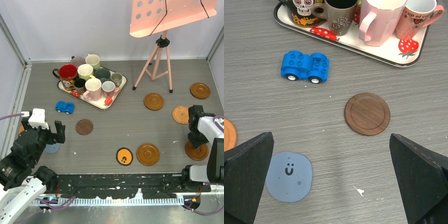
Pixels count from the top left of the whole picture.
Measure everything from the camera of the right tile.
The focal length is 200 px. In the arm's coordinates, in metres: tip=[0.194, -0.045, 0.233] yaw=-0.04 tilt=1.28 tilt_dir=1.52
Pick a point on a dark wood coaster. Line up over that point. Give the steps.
Dark wood coaster: at (367, 113)
Where the gripper would land: (328, 173)
Offset right in the picture ≈ 0.076 m
Offset up in the picture ≈ 0.111 m
Picture right, in the arm's axes = (cos(yaw), sin(yaw)) = (cos(-0.04), sin(-0.04)) = (0.999, -0.040)
Picture up, in the arm's axes = (-sin(yaw), cos(yaw)) = (0.040, 0.999)
Move = offset right * picture right + offset up * picture up = 0.076 * (0.999, -0.040) + 0.111 * (0.040, 0.999) = (0.080, 0.108) m
Target = tip + move = (0.194, -0.045) + (0.080, 0.108) = (0.274, 0.063) m
Length of the move = sqrt(0.080^2 + 0.108^2) = 0.134 m
Already lined up (within 0.02 m)? 0.134 >= 0.02, so no
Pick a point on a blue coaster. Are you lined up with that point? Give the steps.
Blue coaster: at (289, 175)
Where the gripper would land: (328, 173)
Offset right in the picture ≈ -0.069 m
Offset up in the picture ≈ -0.005 m
Picture right, in the arm's axes = (cos(yaw), sin(yaw)) = (cos(-0.04), sin(-0.04)) = (0.999, -0.040)
Picture up, in the arm's axes = (-sin(yaw), cos(yaw)) = (0.040, 0.999)
Move = offset right * picture right + offset up * picture up = -0.069 * (0.999, -0.040) + (-0.005) * (0.040, 0.999) = (-0.069, -0.002) m
Target = tip + move = (0.194, -0.045) + (-0.069, -0.002) = (0.125, -0.047) m
Length of the move = sqrt((-0.069)^2 + (-0.002)^2) = 0.069 m
Lined up (within 0.02 m)? 0.069 >= 0.02, so no
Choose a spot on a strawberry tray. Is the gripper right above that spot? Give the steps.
Strawberry tray: at (380, 56)
Where the gripper would land: (328, 173)
Offset right in the picture ≈ 0.113 m
Offset up in the picture ≈ 0.249 m
Picture right, in the arm's axes = (cos(yaw), sin(yaw)) = (cos(-0.04), sin(-0.04)) = (0.999, -0.040)
Picture up, in the arm's axes = (-sin(yaw), cos(yaw)) = (0.040, 0.999)
Move = offset right * picture right + offset up * picture up = 0.113 * (0.999, -0.040) + 0.249 * (0.040, 0.999) = (0.123, 0.244) m
Target = tip + move = (0.194, -0.045) + (0.123, 0.244) = (0.317, 0.199) m
Length of the move = sqrt(0.123^2 + 0.244^2) = 0.273 m
Lined up (within 0.02 m)? 0.273 >= 0.02, so no
